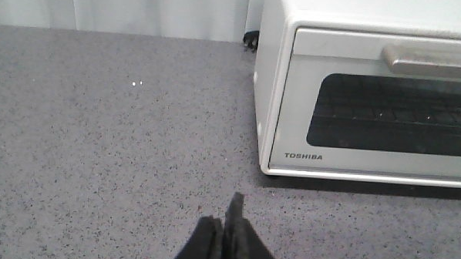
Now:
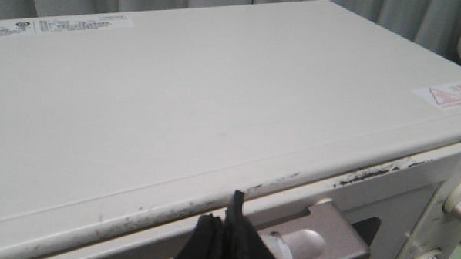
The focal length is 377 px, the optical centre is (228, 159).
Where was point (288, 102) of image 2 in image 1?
out of view
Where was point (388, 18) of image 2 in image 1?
out of view
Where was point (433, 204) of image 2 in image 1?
out of view
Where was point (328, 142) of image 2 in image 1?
out of view
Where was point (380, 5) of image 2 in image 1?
out of view
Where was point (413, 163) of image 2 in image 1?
out of view
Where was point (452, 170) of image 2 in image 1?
out of view
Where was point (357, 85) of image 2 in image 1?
out of view
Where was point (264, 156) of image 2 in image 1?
out of view
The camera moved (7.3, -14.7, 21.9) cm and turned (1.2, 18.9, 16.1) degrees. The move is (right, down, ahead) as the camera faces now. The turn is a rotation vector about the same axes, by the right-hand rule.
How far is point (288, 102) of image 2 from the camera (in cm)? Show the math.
Same point in image 1: out of view, so can't triangulate
Estimated depth: about 19.3 cm
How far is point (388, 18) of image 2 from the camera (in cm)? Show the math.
Same point in image 1: out of view, so can't triangulate
Estimated depth: about 63.9 cm
